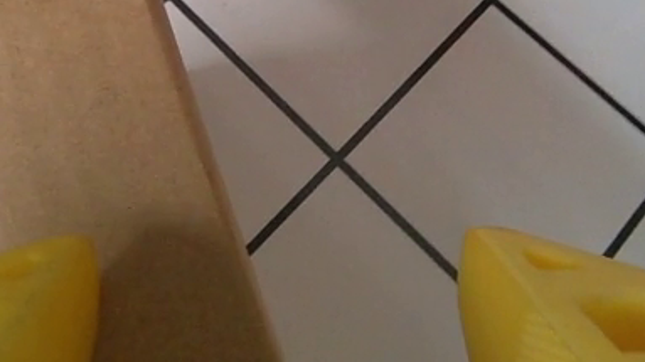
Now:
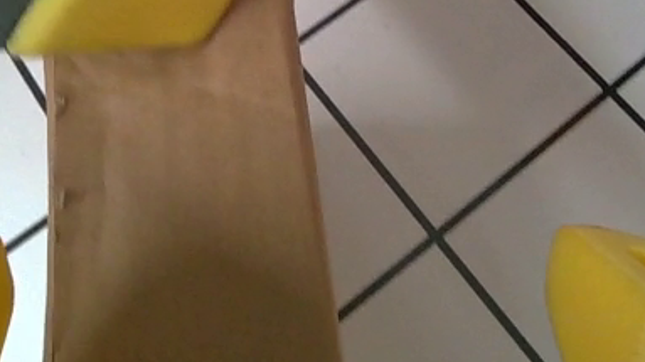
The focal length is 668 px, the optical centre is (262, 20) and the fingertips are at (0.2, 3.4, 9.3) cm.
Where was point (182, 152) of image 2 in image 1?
[28, 64]
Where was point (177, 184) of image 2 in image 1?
[29, 99]
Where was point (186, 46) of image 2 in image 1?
out of view
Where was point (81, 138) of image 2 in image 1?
out of view
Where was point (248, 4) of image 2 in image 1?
out of view
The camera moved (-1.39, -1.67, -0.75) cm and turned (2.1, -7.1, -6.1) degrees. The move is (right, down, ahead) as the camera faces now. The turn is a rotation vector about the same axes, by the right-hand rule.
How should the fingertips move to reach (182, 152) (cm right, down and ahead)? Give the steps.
Match in image 1: (28, 64)
Lens distortion: small
Corrected for the turn = (28, 64) rotated by (-2.1, 7.1, 6.1) degrees = (112, 67)
Disparity in y = 67 - 152 = -85 px
Pixels from centre = 67 - 20 = 47 px
Depth = (focal length × move down - pixels from centre × move ahead) / disparity = (668 × (-1.67) - 47 × (-0.75)) / (-85) = (-1115.56 - (-35.25)) / (-85) = -1080.31 / (-85) = 12.7 cm
Right of the camera = (x - centre x) × depth / focal length = (182 - 262) × 12.7 / 668 = -1.5 cm
Down from the camera = (y - centre y) × depth / focal length = (152 - 20) × 12.7 / 668 = 2.5 cm
From the fingertips = (right, down, depth) - fingertips = (-1.5, 2.5, 12.7) - (0.2, 3.4, 9.3) = (-1.7, -0.9, 3.4) cm
Between the fingers? no
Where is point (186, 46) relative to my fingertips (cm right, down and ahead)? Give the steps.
Match in image 1: out of view, so can't triangulate
Depth ≈ 12.6 cm
Right of the camera = (x - centre x) × depth / focal length = (186 - 262) × 12.6 / 668 = -1.4 cm
Down from the camera = (y - centre y) × depth / focal length = (46 - 20) × 12.6 / 668 = 0.5 cm
From the fingertips = (right, down, depth) - fingertips = (-1.4, 0.5, 12.6) - (0.2, 3.4, 9.3) = (-1.6, -2.9, 3.3) cm
Between the fingers? no
